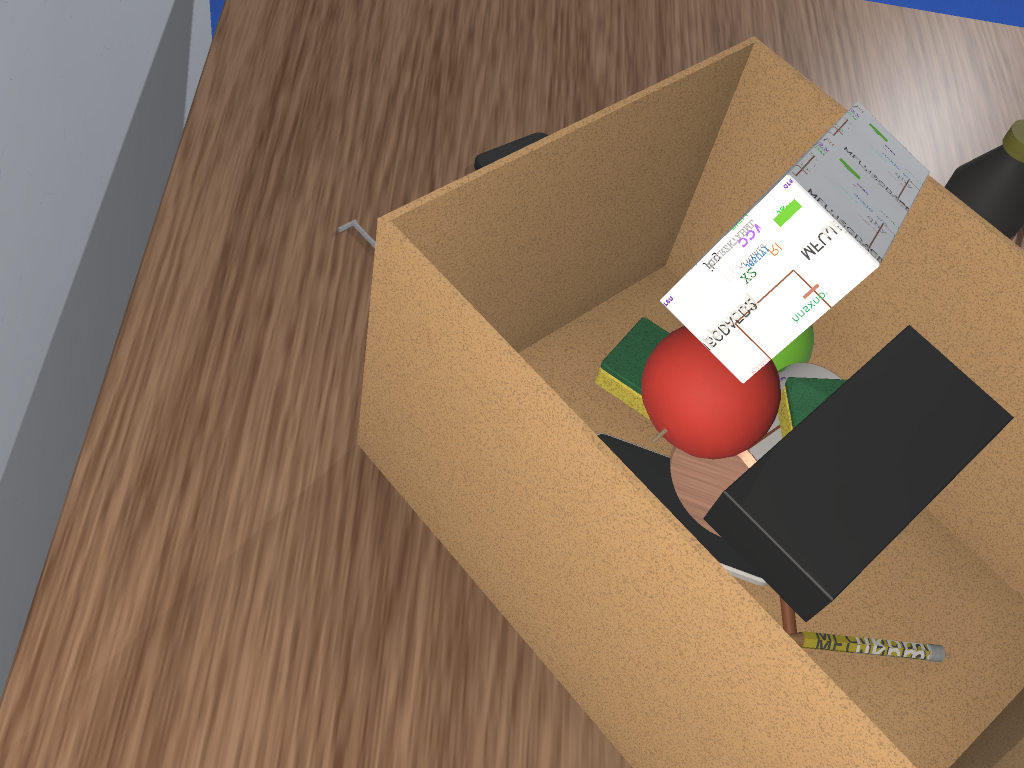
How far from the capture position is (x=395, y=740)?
2.183ft

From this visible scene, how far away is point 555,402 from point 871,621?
1.091 ft

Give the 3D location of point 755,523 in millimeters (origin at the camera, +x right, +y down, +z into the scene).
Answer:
(118, 67, 557)

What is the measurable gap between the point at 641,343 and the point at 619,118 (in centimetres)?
19.3

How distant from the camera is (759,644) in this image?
0.51 metres

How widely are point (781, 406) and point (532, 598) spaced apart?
18.3 centimetres

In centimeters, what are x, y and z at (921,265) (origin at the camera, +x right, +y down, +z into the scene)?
(25.5, -7.4, 71.9)

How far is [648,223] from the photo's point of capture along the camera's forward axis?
2.724 feet

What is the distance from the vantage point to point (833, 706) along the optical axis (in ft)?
1.60

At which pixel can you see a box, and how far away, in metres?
(800, 245), 0.537 metres

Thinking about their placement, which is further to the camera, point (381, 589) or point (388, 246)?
point (381, 589)

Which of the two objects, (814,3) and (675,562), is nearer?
(675,562)

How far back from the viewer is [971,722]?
0.73m

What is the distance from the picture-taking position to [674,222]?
86.2cm

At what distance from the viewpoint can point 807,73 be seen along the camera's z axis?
1.09m

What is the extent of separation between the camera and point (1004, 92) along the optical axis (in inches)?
44.13

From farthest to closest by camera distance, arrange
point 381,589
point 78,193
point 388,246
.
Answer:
point 78,193
point 381,589
point 388,246

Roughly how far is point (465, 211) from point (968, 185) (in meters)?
0.39
